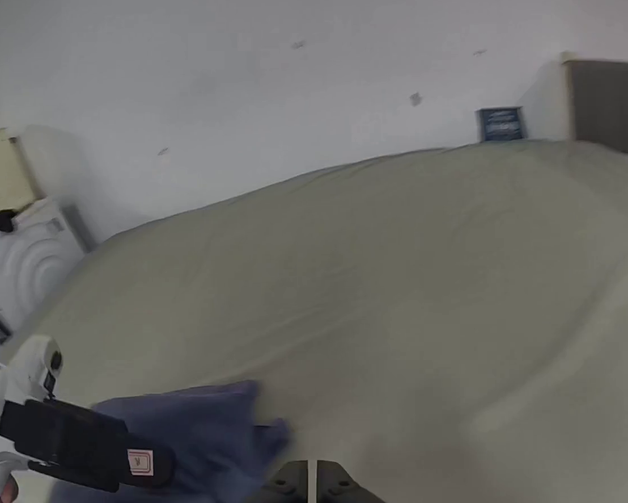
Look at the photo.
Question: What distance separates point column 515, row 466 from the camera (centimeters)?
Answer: Somewhere near 16.1 cm.

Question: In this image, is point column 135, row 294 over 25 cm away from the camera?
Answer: yes

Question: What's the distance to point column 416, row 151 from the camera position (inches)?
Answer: 41.3 in from the camera.

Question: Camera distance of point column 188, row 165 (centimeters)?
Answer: About 123.6 cm from the camera.

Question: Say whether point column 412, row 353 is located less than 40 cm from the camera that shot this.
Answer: yes

